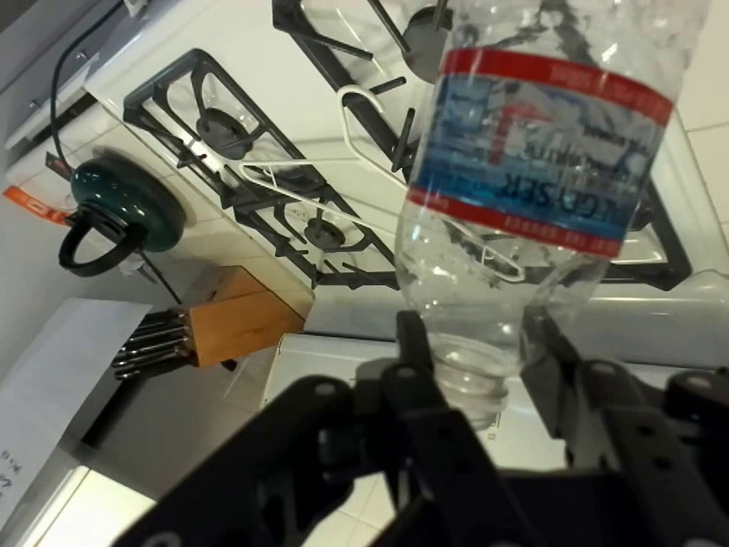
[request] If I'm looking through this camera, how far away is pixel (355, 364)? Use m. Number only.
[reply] 0.860
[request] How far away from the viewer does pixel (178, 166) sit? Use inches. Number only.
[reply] 35.2
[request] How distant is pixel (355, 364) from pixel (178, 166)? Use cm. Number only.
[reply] 42.1
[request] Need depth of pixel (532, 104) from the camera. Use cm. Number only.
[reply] 12.9
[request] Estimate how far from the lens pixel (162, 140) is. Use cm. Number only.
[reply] 85.9
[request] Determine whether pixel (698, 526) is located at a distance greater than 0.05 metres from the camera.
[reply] Yes
